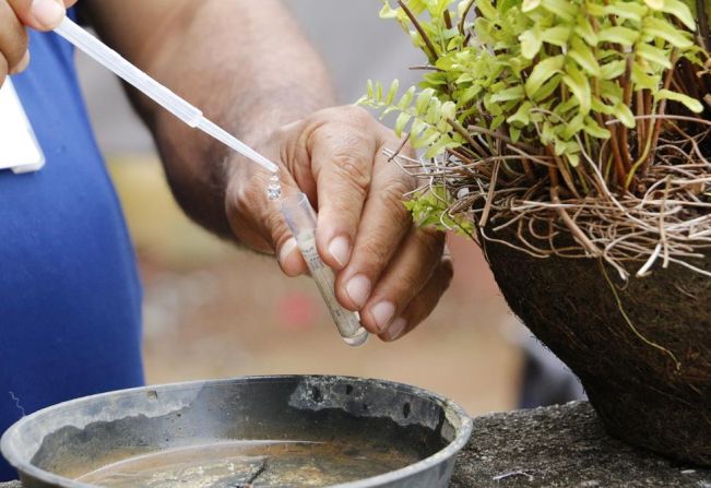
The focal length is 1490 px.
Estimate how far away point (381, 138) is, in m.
0.729
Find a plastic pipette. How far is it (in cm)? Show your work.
Position in the image: (155, 90)
Opposite edges: (59, 24), (277, 170)
Apparent size = √((277 − 59)² + (170 − 24)²) = 262 px
Real size ≈ 11.4 cm
Depth = focal length × real size / apparent size = 1490 × 11.4 / 262 = 64.8 cm
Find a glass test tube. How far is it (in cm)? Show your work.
Position in the image: (319, 269)
Opposite edges: (288, 197), (356, 346)
Apparent size = √((356 − 288)² + (346 − 197)²) = 164 px
Real size ≈ 7.5 cm
Depth = focal length × real size / apparent size = 1490 × 7.5 / 164 = 68.1 cm
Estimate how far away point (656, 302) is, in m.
0.555
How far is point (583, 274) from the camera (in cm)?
56.4
